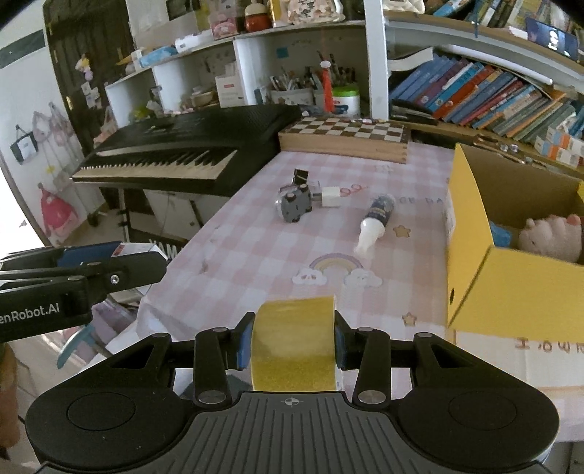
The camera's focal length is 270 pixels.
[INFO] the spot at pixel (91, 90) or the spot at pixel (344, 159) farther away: spot at pixel (91, 90)
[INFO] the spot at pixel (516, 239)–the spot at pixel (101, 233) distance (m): 2.456
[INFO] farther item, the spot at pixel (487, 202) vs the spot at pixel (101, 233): spot at pixel (101, 233)
